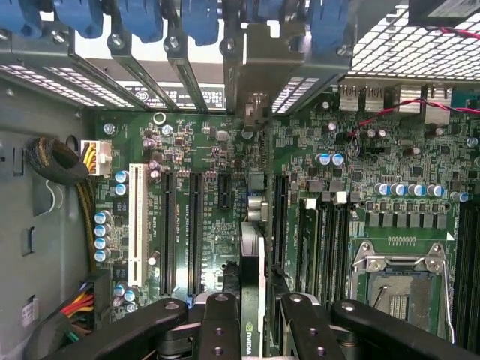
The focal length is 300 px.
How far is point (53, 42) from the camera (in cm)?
10.4
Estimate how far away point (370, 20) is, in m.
0.11
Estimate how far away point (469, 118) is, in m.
0.22
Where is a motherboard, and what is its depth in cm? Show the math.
Position in the image: (355, 213)
Opposite edges: (96, 204), (457, 224)
Size in pixels = sqrt((457 - 96)^2 + (224 - 204)^2) = 362 px
Real size ≈ 27.4 cm
Distance = focal length * real size / size in pixels = 300 * 27.4 / 362 = 22.7 cm
